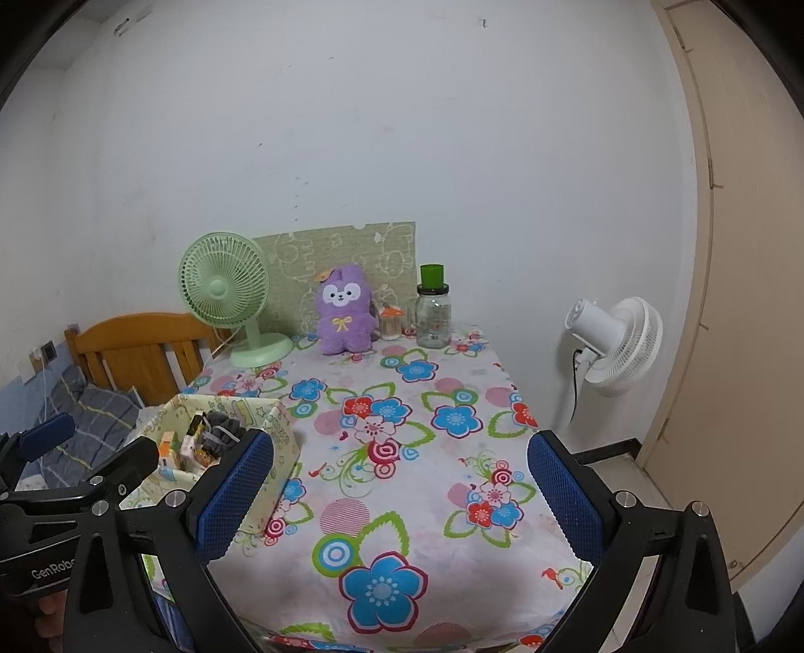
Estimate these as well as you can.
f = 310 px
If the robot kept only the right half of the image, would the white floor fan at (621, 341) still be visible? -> Yes
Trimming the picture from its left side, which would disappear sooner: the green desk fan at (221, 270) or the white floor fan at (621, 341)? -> The green desk fan
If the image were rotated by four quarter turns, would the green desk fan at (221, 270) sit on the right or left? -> Left
